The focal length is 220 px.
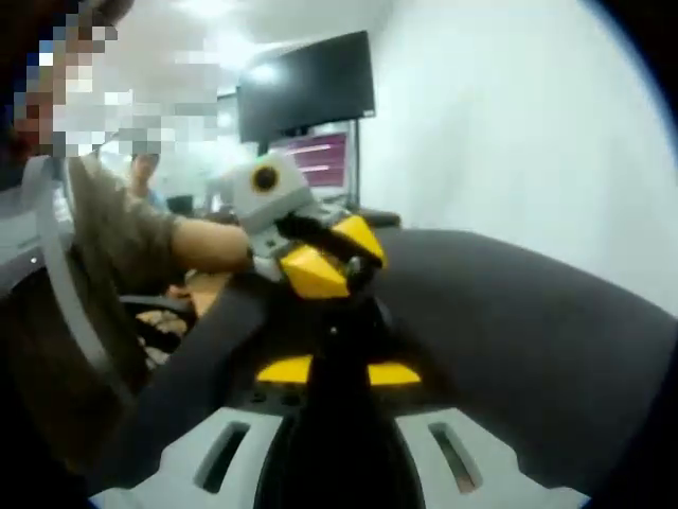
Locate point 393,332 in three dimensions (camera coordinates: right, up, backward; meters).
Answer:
(0.045, -0.062, -0.171)

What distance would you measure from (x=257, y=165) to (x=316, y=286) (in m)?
0.135

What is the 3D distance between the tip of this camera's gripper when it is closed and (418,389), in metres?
0.057

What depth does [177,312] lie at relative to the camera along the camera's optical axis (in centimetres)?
47.4

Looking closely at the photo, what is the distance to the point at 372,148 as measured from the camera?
183.7cm

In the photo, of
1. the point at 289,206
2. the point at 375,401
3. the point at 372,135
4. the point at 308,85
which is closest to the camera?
the point at 375,401

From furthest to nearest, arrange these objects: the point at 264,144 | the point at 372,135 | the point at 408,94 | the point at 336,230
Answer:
1. the point at 372,135
2. the point at 408,94
3. the point at 264,144
4. the point at 336,230

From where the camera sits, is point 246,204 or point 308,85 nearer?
point 246,204

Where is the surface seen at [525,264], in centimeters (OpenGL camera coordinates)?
(37.2, -1.7, -33.1)

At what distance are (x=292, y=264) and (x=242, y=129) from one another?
3.350ft

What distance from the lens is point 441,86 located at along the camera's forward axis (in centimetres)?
70.2

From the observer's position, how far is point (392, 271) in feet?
1.051

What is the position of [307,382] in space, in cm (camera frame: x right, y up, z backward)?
(-1.3, -5.3, -8.3)

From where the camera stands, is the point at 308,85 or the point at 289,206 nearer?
the point at 289,206

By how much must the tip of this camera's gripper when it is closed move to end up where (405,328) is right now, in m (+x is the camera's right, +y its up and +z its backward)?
(0.045, -0.005, -0.048)

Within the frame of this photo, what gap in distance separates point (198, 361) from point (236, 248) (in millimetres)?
194

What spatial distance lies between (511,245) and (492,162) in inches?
11.14

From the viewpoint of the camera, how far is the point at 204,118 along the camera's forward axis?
217.2 centimetres

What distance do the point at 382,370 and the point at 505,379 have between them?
0.091m

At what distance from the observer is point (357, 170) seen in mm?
2384

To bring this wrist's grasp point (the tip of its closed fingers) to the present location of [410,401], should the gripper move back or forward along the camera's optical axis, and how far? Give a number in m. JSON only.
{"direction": "back", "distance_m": 0.060}

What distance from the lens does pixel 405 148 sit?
1.206 meters

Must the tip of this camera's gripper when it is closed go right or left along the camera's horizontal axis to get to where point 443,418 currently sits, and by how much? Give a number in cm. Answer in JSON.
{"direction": "right", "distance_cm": 2.3}

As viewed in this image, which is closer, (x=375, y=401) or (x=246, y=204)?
(x=375, y=401)

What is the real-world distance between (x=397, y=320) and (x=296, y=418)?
0.477ft

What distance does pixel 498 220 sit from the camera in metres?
0.586

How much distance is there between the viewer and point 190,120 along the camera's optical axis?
6.911 feet
